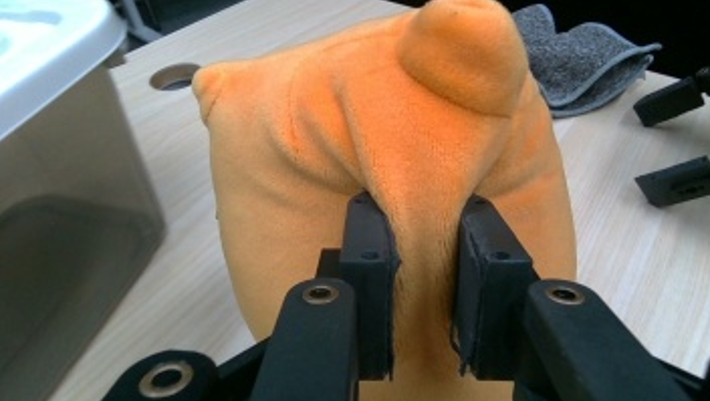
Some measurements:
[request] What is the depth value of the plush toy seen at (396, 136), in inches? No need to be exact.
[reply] 4
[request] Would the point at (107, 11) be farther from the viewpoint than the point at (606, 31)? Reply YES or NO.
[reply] NO
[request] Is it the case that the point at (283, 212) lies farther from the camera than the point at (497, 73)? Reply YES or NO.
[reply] YES
